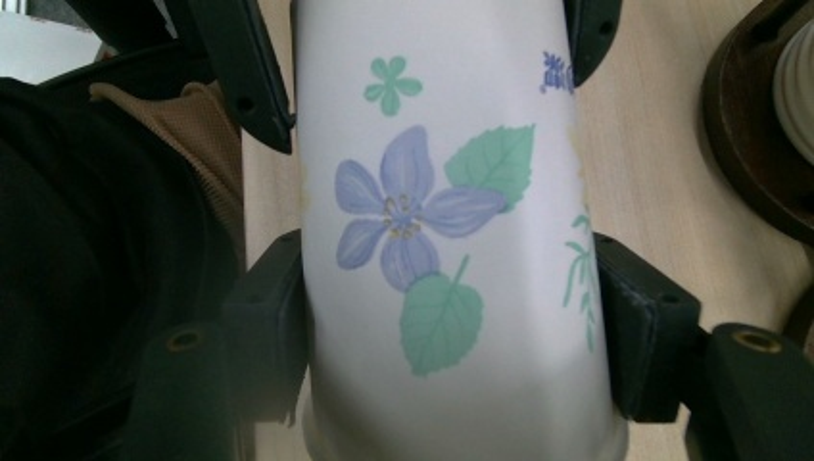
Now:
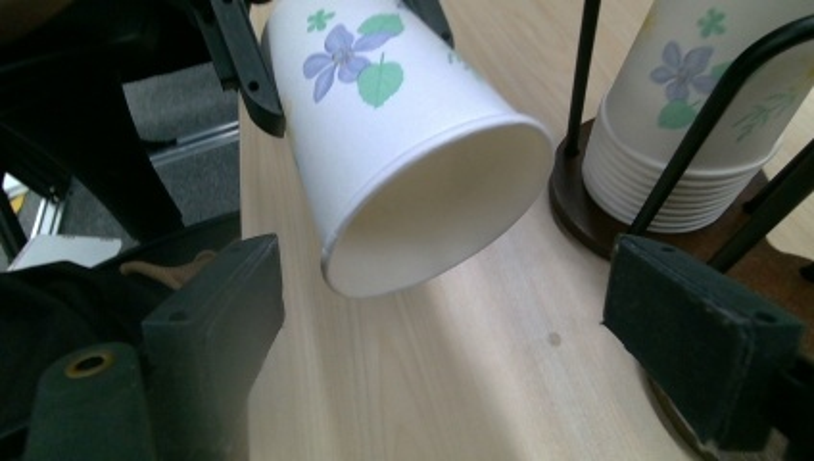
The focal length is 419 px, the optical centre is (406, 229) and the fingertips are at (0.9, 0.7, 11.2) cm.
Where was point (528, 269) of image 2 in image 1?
[645, 212]
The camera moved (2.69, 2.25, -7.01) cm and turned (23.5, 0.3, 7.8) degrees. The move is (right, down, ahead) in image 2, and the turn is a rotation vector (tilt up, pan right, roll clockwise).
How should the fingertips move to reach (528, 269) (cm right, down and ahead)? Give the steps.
In image 1: (645, 212)
Lens distortion: small
With the camera's turn undone = (645, 212) rotated by (-23.5, -0.3, -7.8) degrees = (662, 355)
Parallax in x = 662 - 528 = 134 px
Pixels from centre = 662 - 406 = 256 px
Depth = (focal length * move right - pixels from centre * move ahead) / parallax = (419 * 2.69 - 256 * (-7.01)) / 134 = (1127.11 - (-1794.56)) / 134 = 2921.67 / 134 = 21.8 cm
Right of the camera = (x - centre x) * depth / focal length = (528 - 406) * 21.8 / 419 = 6.3 cm
Down from the camera = (y - centre y) * depth / focal length = (269 - 229) * 21.8 / 419 = 2.1 cm
Offset = (right, down, depth) - fingertips = (6.3, 2.1, 21.8) - (0.9, 0.7, 11.2) = (5.4, 1.4, 10.6) cm
Between the fingers? no
